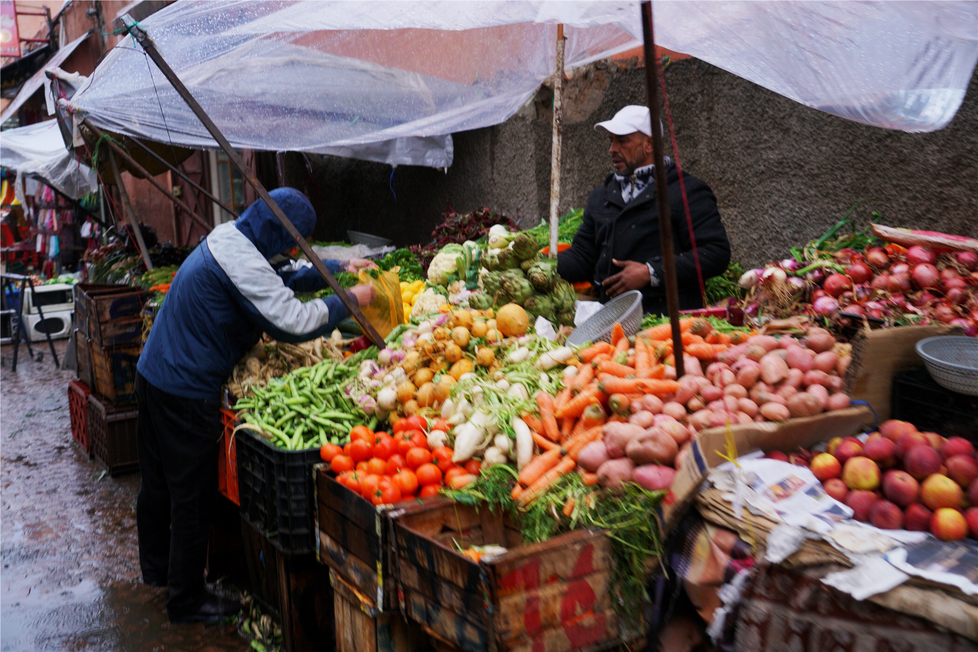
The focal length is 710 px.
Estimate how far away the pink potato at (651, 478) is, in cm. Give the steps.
Opposite edges: (631, 475), (674, 475)
True size ≈ 15.0 cm
Size in the image = 674 − 631 = 43 px
Depth = focal length × true size ÷ size in the image = 710 × 15.0 ÷ 43 = 247.7 cm
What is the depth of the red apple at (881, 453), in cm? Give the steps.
Opposite edges: (863, 451), (895, 451)
True size ≈ 10.6 cm
Size in the image = 895 − 863 = 32 px
Depth = focal length × true size ÷ size in the image = 710 × 10.6 ÷ 32 = 235.2 cm
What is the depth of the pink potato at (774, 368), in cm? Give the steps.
Opposite edges: (773, 353), (773, 385)
True size ≈ 12.1 cm
Size in the image = 385 − 353 = 32 px
Depth = focal length × true size ÷ size in the image = 710 × 12.1 ÷ 32 = 268.5 cm
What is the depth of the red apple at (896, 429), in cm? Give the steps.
Opposite edges: (879, 431), (917, 431)
True size ≈ 12.9 cm
Size in the image = 917 − 879 = 38 px
Depth = focal length × true size ÷ size in the image = 710 × 12.9 ÷ 38 = 241.0 cm
